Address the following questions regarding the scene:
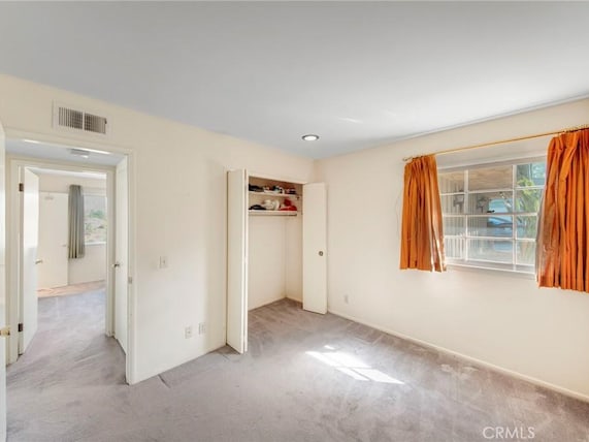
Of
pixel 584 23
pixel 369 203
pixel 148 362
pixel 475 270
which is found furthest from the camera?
pixel 369 203

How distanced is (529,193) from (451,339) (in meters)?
1.59

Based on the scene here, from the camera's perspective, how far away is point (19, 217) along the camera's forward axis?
2387mm

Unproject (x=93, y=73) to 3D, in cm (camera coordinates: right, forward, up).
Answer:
(-130, 153, 94)

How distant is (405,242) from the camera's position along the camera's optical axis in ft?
9.37

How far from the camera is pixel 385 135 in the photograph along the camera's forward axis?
9.26ft

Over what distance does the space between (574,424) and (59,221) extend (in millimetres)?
7549

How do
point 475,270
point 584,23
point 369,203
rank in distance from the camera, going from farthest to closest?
point 369,203 > point 475,270 > point 584,23

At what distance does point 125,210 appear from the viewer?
2443 mm

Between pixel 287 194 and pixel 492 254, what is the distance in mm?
2573

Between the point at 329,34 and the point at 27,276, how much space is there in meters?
3.69

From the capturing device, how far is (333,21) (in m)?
1.17

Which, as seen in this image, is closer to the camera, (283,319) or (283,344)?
(283,344)

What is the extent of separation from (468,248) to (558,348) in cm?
99

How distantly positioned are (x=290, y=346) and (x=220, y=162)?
218cm

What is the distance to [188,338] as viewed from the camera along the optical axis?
7.97 ft

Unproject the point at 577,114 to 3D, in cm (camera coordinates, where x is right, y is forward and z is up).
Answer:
(220, 208, 83)

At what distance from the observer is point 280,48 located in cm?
134

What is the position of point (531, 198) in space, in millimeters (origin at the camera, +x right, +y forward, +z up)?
(2096, 2343, 196)

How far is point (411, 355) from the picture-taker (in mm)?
2650

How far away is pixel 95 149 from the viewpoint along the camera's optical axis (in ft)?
6.14

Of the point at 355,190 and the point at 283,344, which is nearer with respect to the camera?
the point at 283,344

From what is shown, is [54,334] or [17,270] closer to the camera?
[17,270]
